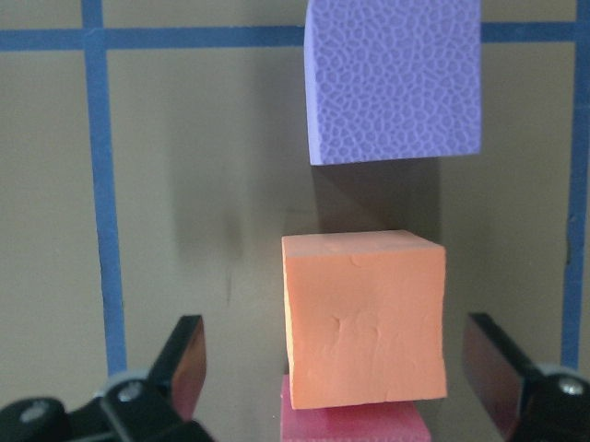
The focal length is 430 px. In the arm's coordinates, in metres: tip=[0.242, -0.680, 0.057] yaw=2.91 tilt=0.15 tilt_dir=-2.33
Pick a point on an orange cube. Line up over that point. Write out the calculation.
Orange cube: at (365, 318)
Spot straight below the gripper: (333, 324)
Offset right in the image: about 0.010 m
Offset up in the image: about 0.005 m
Image right, in the arm's axes = (cos(yaw), sin(yaw)) = (cos(2.91), sin(2.91)) = (-0.973, 0.230)
Image up, in the arm's axes = (-sin(yaw), cos(yaw)) = (-0.230, -0.973)
Move = offset right * image right + offset up * image up = 0.010 * (-0.973, 0.230) + 0.005 * (-0.230, -0.973) = (-0.011, -0.003) m
Goal = tip + move = (0.242, -0.680) + (-0.011, -0.003) = (0.231, -0.683) m
Length of the move = sqrt((-0.011)^2 + (-0.003)^2) = 0.011 m
Lined up before the move (within 0.02 m)? 0.011 < 0.02, so yes
